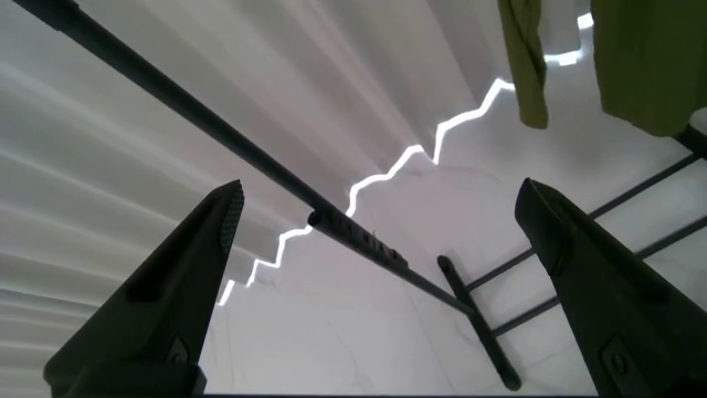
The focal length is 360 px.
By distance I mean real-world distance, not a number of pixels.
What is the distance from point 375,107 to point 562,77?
0.641 m

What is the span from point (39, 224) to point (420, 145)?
48.89 inches

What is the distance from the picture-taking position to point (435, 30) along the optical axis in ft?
3.421

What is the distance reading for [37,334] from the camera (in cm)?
133.3

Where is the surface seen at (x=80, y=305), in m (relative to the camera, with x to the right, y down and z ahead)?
(-1.007, 0.389, 1.315)

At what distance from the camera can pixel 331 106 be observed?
1.115m

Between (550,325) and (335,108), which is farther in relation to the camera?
(335,108)

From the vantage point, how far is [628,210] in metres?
0.928

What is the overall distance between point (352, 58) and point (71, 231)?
99.9 centimetres

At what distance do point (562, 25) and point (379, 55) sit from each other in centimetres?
61.1

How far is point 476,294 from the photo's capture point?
104.1 centimetres

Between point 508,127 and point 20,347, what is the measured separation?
1975 millimetres

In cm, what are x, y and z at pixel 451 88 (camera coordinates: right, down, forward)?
(34.1, -38.2, 121.7)

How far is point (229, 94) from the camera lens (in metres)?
0.972

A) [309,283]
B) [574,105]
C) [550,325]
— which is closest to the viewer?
[550,325]

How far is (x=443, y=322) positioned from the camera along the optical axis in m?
1.055

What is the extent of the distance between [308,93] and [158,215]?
62.8 cm

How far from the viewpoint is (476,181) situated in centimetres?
119.5

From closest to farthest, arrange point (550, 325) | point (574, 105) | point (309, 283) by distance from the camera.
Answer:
point (550, 325), point (574, 105), point (309, 283)

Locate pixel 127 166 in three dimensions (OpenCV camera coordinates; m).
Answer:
(-0.636, -0.098, 1.010)

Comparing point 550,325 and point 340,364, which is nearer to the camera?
point 550,325

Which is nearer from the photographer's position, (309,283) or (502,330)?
(502,330)

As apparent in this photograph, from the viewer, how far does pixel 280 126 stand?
1.104 meters
